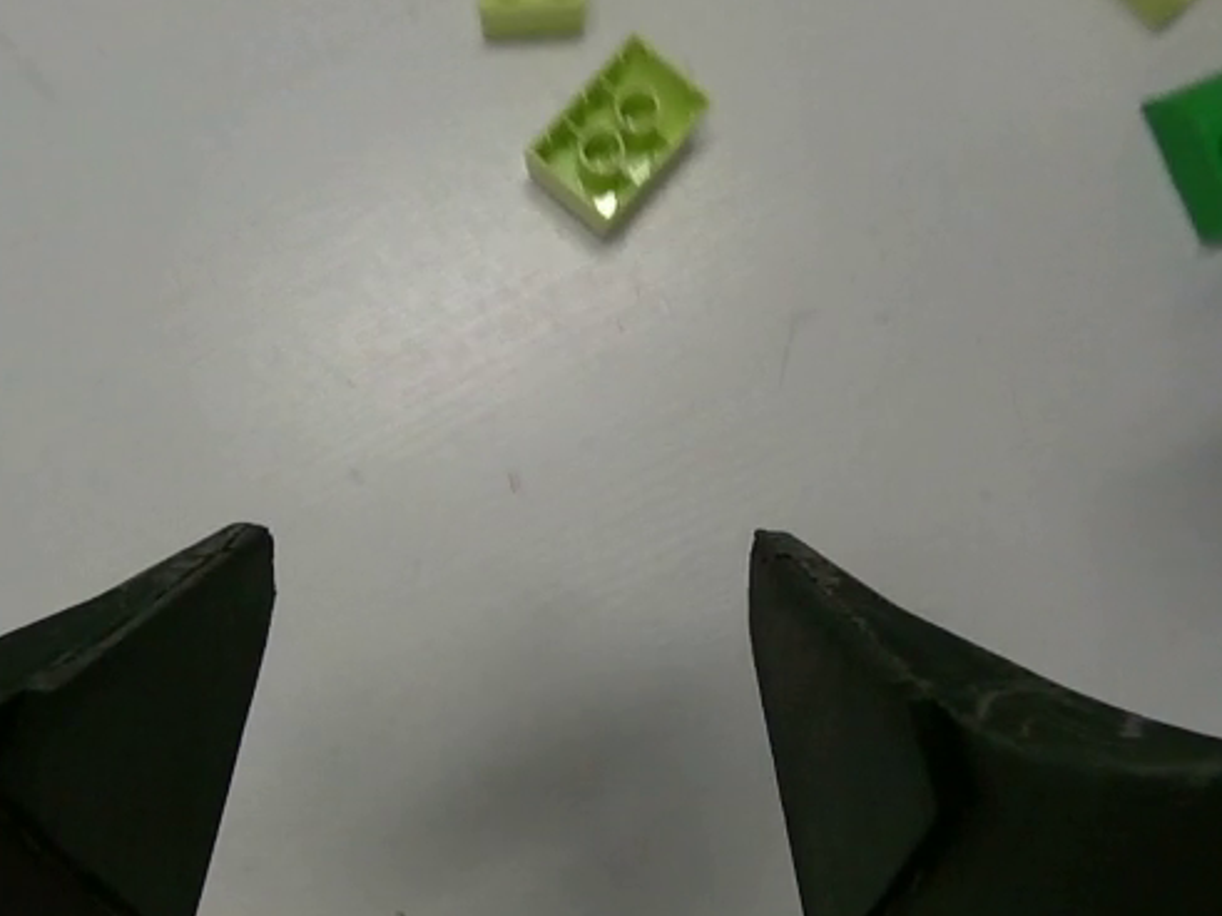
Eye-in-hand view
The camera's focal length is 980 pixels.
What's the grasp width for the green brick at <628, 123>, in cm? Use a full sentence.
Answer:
The real-world width of the green brick at <628, 123> is close to 3.4 centimetres.
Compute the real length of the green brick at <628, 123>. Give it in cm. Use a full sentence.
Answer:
At its longest, the green brick at <628, 123> measures roughly 5.0 centimetres.
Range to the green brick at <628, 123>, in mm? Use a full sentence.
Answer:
The green brick at <628, 123> appears at a camera distance of 288 millimetres.
